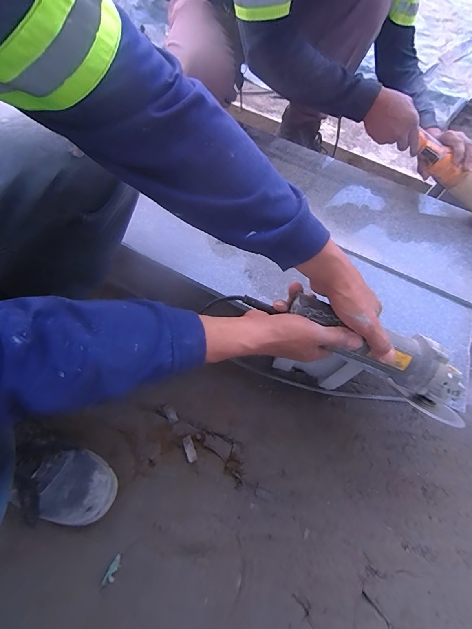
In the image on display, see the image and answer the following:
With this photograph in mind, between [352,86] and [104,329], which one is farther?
[352,86]

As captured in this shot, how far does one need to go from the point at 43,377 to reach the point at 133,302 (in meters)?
0.116

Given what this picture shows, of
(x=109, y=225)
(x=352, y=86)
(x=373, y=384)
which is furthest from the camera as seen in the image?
(x=373, y=384)

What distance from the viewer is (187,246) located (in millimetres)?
579

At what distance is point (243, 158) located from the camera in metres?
0.306

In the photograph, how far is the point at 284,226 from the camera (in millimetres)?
335

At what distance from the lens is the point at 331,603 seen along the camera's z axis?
0.510m

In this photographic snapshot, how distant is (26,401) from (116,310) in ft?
0.383

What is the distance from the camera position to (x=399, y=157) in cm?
121.8

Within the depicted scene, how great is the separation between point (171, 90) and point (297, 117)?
2.559ft

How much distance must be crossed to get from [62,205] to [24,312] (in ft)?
0.541

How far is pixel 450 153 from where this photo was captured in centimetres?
63.1

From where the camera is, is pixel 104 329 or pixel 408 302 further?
pixel 408 302

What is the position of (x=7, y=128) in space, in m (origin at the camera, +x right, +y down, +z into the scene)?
(-0.272, -0.221, 0.372)

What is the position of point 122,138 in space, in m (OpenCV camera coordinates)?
(-0.100, -0.156, 0.277)

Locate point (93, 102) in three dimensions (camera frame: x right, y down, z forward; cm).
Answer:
(-11.5, -17.2, 25.4)

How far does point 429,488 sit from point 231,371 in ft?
1.440

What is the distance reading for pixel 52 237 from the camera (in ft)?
1.357

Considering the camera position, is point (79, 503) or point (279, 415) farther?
point (279, 415)

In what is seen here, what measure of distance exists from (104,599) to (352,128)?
1.586 metres

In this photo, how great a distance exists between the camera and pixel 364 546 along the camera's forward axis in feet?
1.789

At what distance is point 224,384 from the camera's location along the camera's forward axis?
0.658m

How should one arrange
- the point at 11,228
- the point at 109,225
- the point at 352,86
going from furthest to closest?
the point at 352,86 → the point at 109,225 → the point at 11,228
